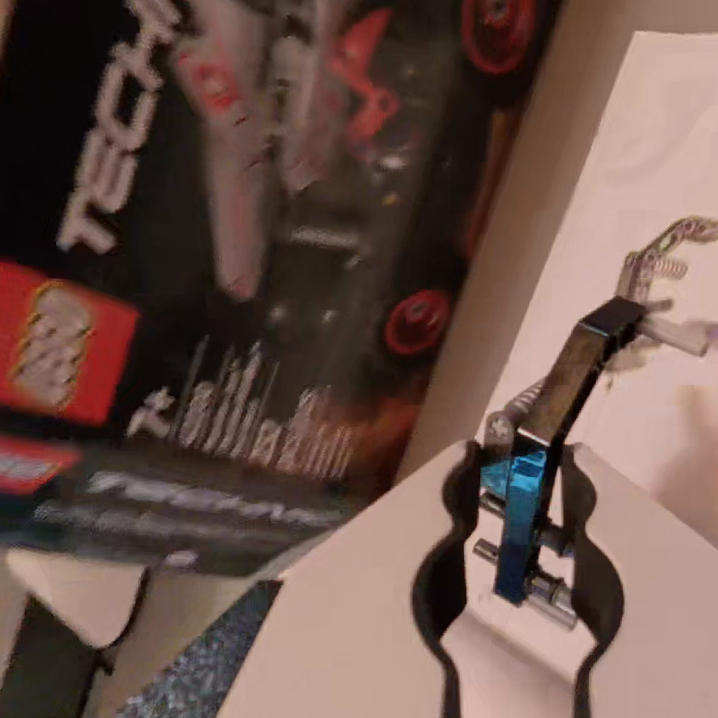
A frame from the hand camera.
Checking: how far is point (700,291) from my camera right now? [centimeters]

about 18.8 cm

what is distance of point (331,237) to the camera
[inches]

about 8.7 in

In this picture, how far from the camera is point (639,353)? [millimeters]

about 196 mm

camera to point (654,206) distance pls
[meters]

about 0.208 m

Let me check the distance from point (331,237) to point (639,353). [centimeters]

about 9.6 cm

